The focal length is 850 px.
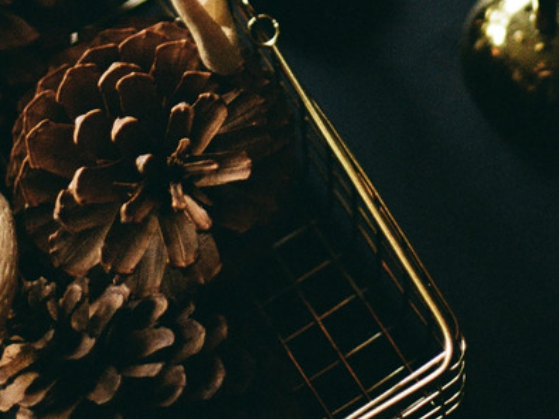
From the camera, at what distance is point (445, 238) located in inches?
19.1

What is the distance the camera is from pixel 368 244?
475mm

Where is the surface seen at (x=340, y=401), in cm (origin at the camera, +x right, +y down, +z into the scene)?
(3, 10, 45)

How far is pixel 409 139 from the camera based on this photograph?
0.50 metres

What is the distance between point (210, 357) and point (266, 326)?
3.4 inches

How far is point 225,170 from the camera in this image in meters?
0.36

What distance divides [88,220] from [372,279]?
0.18m

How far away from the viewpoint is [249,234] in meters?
0.39

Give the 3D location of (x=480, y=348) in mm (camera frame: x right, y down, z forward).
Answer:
(110, 77, 472)

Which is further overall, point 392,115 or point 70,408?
point 392,115

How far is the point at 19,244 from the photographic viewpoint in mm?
397

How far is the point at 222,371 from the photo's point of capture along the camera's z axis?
1.23 feet

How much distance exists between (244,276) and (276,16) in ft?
0.53

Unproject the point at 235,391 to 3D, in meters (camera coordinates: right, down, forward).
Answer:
(-0.02, 0.08, 0.38)

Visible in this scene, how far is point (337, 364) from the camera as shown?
46 centimetres

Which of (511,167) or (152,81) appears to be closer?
(152,81)

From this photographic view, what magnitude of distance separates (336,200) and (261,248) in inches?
3.6

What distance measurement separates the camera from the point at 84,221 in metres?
0.36

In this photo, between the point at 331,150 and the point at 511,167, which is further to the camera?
the point at 511,167

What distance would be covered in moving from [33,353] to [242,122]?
0.14 metres

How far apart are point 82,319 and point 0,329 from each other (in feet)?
0.12
